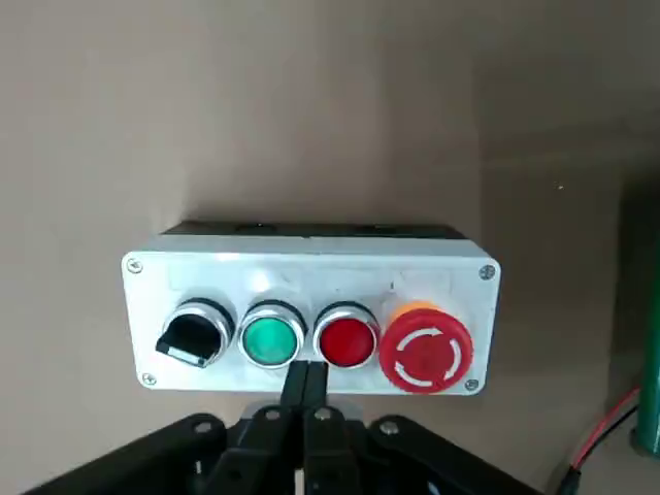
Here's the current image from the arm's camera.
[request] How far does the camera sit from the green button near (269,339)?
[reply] Approx. 0.173 m.
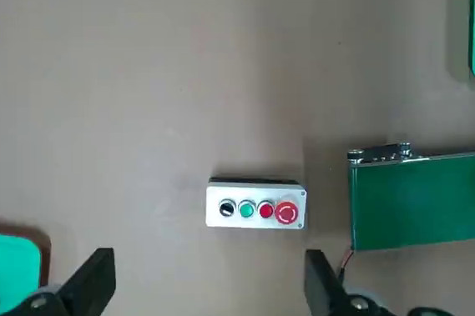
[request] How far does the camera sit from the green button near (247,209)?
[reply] Approx. 0.543 m.
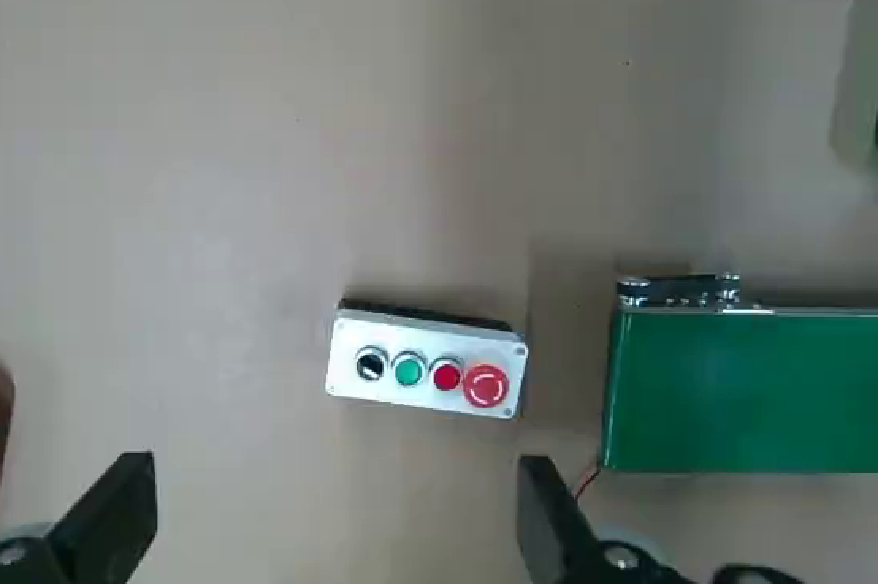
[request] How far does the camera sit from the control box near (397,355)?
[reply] Approx. 0.531 m.
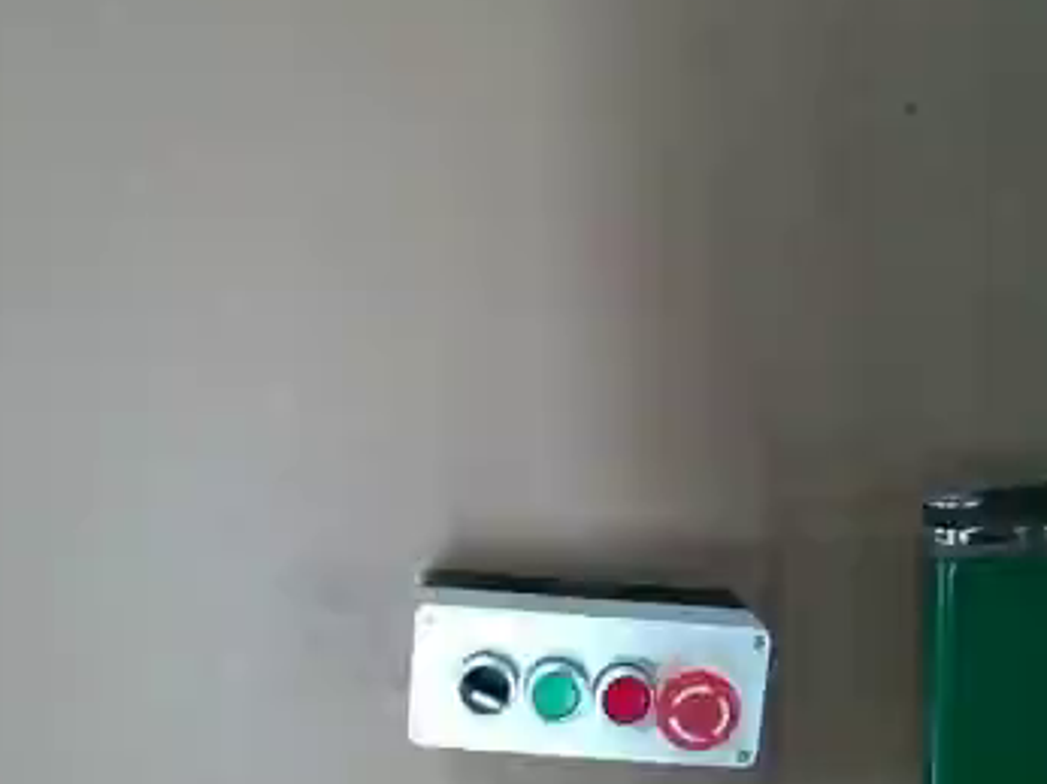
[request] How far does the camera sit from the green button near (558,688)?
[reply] Approx. 0.552 m.
